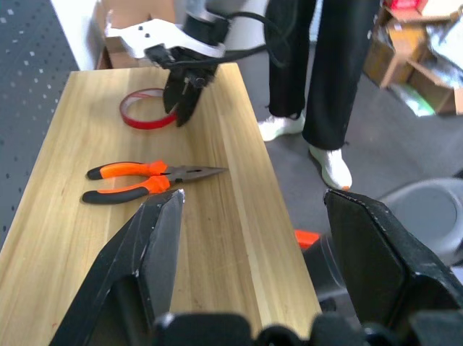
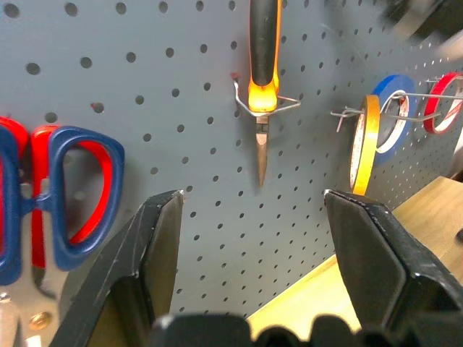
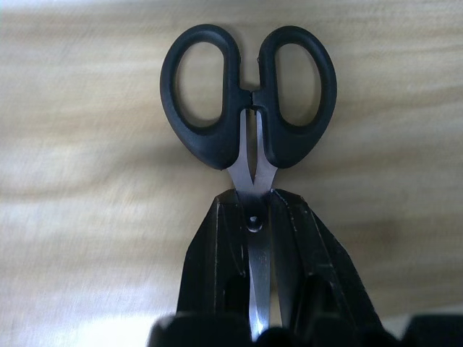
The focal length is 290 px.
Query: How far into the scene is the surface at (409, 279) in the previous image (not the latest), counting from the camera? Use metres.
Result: around 0.063m
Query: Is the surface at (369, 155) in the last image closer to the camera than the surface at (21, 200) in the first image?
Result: yes
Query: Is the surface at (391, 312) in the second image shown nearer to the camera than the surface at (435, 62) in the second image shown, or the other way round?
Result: the surface at (391, 312) in the second image shown
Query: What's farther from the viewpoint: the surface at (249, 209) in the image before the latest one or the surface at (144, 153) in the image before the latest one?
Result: the surface at (249, 209) in the image before the latest one
